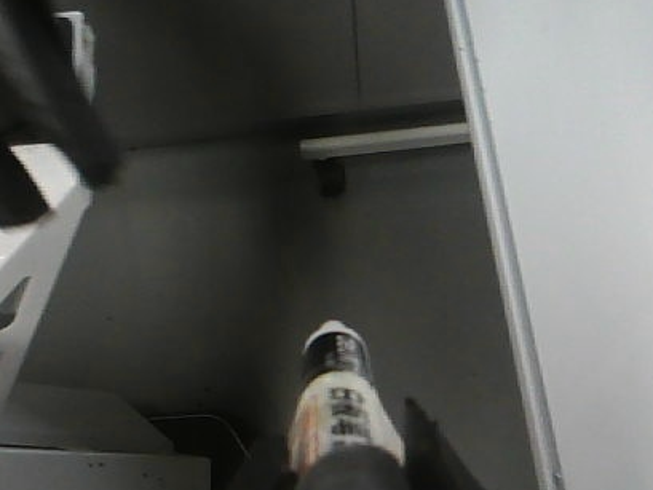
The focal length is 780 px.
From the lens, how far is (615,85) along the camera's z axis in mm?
411

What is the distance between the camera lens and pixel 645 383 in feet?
1.217

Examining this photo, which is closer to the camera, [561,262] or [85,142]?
[85,142]

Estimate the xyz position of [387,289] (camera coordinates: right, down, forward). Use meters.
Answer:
(0.091, 0.067, 1.175)

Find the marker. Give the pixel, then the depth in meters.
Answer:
(337, 395), 0.121 meters

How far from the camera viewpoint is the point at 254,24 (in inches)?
41.96

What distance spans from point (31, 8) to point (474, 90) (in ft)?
1.286

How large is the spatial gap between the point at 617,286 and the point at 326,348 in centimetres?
28.9

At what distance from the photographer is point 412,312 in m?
1.155

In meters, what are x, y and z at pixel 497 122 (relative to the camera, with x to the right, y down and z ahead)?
(0.106, -0.076, 0.492)

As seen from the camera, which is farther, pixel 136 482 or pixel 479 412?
pixel 479 412

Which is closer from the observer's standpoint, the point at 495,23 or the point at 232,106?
the point at 495,23

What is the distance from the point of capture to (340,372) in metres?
0.132

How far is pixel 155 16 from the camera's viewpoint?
3.487ft

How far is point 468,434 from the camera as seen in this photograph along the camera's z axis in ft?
3.508

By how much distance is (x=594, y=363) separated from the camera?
1.307 ft

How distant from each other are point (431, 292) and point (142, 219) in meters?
0.471

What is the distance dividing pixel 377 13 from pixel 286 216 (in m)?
0.352
